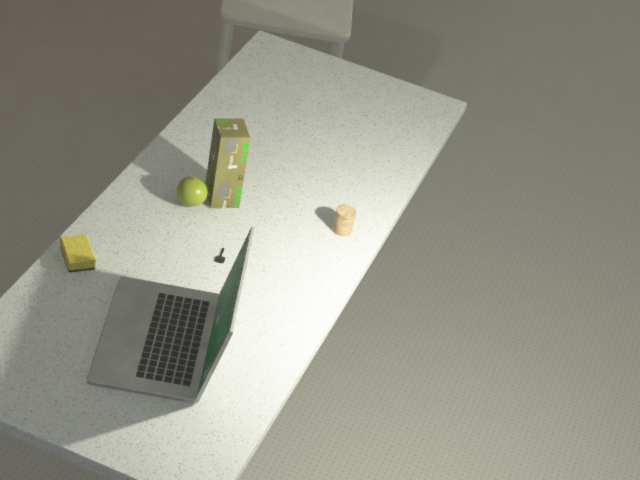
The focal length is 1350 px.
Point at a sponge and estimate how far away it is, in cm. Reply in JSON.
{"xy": [77, 253], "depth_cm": 294.0}
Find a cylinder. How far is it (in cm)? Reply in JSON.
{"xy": [344, 220], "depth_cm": 315.9}
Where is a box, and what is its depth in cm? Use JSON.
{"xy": [227, 162], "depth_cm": 311.4}
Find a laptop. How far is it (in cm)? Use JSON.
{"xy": [167, 335], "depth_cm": 280.9}
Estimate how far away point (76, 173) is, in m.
4.354
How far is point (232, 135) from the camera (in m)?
3.079
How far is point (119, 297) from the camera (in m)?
2.878
